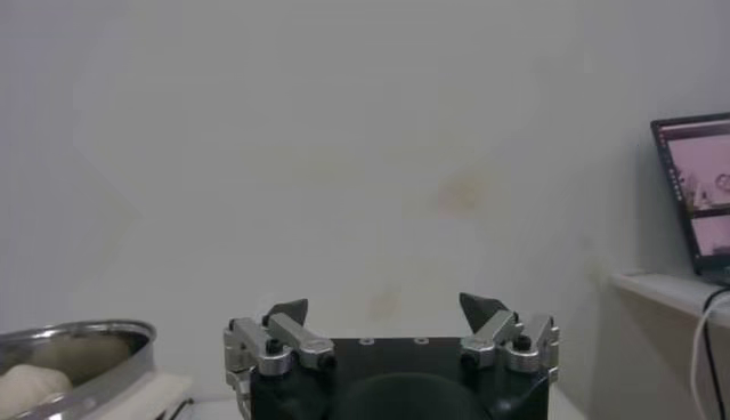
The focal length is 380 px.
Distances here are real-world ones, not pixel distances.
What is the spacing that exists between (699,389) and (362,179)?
0.548 meters

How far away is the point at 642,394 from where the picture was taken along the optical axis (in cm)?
65.9

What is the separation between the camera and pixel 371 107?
0.631 metres

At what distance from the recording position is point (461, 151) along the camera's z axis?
63.7 centimetres

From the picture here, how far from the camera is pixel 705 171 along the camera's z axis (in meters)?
0.590

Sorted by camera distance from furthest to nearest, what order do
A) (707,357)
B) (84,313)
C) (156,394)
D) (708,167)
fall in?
(84,313) > (708,167) > (707,357) > (156,394)

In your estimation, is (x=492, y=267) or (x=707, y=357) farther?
(x=492, y=267)

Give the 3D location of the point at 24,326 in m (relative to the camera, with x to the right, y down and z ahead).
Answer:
(-0.608, 0.194, 0.658)

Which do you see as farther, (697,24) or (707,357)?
(697,24)

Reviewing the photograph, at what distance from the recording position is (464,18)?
0.620 meters

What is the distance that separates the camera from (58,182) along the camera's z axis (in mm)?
642

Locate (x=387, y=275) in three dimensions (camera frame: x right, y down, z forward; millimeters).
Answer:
(33, 101, 650)

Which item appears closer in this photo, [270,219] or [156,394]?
[156,394]

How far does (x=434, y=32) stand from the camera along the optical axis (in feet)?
2.041

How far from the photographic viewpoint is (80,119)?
0.633m

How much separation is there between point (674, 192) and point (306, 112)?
60.5 centimetres

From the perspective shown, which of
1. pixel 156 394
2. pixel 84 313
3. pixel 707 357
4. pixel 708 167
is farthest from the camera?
pixel 84 313

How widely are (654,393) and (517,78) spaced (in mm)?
603

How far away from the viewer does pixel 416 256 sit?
2.125ft

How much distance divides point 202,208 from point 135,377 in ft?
1.228

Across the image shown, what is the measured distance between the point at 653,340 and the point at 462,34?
2.051 feet

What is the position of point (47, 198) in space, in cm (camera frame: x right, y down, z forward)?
(-55.6, -3.3, 64.5)

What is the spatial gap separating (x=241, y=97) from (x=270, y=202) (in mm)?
182
